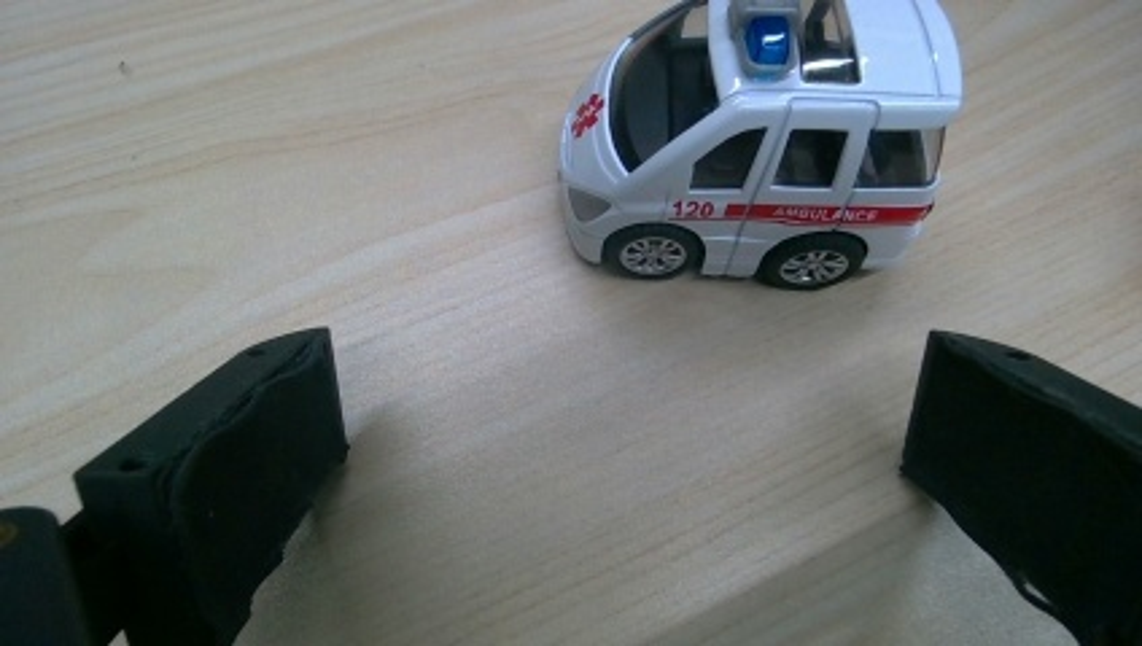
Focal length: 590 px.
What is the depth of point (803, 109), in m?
0.08
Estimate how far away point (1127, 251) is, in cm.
11.3
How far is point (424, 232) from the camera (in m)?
0.12
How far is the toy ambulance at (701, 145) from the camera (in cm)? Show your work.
Physical size ~ 5.9 cm
Opposite edges: (561, 145), (941, 145)
Size in pixels = 941 - 561 = 380 px
Distance = focal length * physical size / size in pixels = 590 * 5.9 / 380 = 9.2 cm
